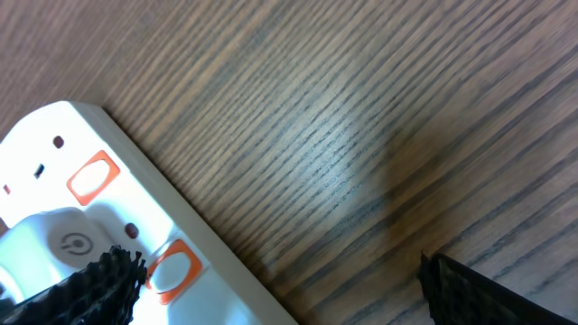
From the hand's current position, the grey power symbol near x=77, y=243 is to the left.
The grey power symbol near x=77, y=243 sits 0.097 metres from the camera.
